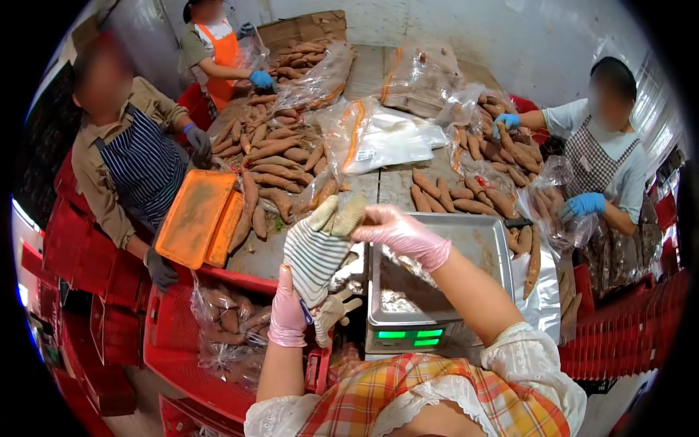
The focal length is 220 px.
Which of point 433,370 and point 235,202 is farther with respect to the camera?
point 235,202

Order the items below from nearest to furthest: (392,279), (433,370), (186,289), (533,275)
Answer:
(433,370) < (392,279) < (533,275) < (186,289)

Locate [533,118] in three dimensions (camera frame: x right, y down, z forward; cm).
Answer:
(71.2, -39.7, 61.1)

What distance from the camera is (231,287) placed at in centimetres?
62.9

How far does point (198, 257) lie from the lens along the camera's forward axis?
1.504ft

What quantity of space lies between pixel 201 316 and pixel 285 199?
482 mm

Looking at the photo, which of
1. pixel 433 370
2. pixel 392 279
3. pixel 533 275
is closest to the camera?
pixel 433 370

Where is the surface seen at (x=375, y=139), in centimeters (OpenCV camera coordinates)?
(7.4, -28.2, 77.4)

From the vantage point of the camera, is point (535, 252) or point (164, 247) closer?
point (164, 247)

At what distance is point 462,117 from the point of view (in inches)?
28.44

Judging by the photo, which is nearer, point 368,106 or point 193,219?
point 193,219

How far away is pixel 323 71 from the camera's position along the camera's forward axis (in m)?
0.784

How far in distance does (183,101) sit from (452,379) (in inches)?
108.20

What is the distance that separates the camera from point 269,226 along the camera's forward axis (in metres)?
0.602

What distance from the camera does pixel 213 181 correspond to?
1.859 feet

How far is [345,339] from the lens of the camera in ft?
3.244

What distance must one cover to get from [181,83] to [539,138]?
3.470 meters

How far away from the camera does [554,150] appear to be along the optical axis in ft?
5.344

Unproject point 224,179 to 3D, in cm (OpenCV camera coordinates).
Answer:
(-38.3, -11.2, 56.9)

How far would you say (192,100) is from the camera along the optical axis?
1.508m

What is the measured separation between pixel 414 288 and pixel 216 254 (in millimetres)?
497

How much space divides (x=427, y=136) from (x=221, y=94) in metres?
1.044

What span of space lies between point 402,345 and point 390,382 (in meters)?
0.210
